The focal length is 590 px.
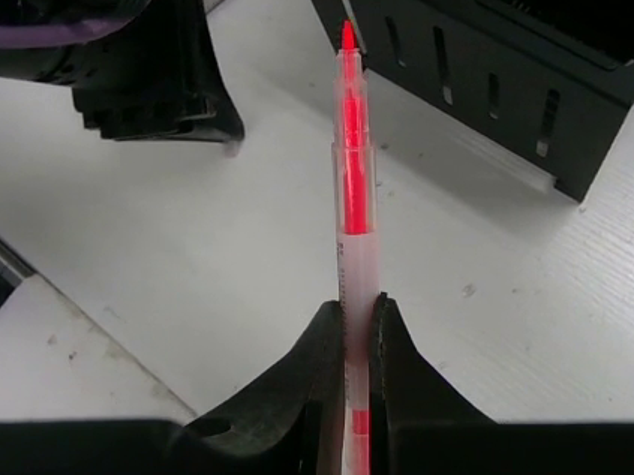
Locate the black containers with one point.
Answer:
[532, 15]

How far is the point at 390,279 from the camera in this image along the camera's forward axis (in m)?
0.361

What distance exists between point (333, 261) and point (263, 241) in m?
0.049

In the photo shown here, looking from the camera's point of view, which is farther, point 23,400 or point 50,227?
point 50,227

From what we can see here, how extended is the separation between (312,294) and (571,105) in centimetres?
19.3

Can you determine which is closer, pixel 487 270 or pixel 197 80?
pixel 197 80

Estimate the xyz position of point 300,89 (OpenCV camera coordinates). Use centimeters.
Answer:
(-1.1, -10.2, 41.0)

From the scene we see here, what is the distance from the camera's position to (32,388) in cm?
40.9

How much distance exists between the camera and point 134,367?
394 mm

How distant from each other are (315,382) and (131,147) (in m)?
0.378

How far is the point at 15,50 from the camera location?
0.789 ft

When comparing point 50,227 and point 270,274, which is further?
point 50,227

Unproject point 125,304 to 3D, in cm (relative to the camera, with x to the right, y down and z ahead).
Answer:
(-12.6, 4.5, 40.7)

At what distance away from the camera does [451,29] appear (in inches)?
10.22

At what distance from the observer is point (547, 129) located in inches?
11.12

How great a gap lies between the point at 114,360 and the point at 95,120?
15.7 centimetres

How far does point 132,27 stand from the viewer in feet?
0.929

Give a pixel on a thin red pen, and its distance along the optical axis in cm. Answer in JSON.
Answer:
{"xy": [351, 159], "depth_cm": 13.1}

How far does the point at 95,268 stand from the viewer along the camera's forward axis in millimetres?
420
